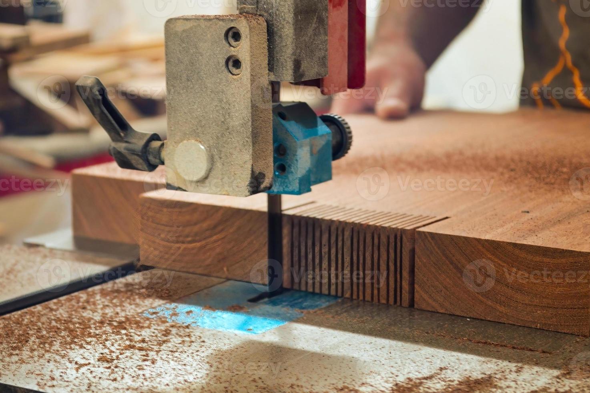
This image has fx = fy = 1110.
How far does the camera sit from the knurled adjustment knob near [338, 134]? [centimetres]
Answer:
Roughly 64.2cm
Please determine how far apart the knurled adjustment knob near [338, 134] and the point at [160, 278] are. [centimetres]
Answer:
Roughly 16.1cm
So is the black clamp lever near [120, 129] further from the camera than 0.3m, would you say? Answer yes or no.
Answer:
Yes
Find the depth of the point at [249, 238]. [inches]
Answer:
Roughly 27.0in
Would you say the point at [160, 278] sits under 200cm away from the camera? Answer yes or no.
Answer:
Yes
